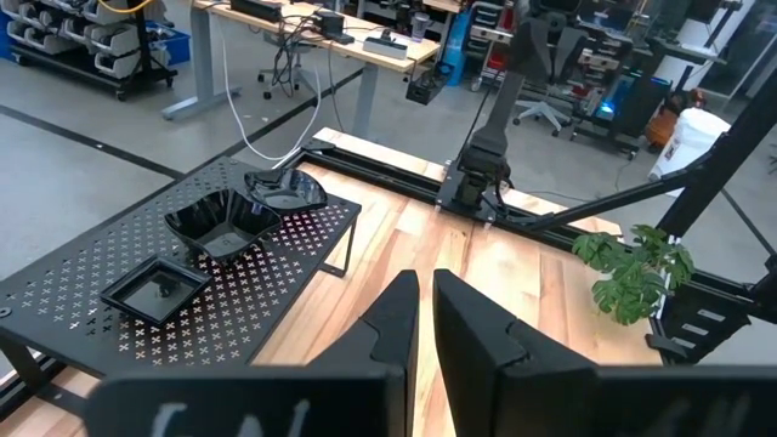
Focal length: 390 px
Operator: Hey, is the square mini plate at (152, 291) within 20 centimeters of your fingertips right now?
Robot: no
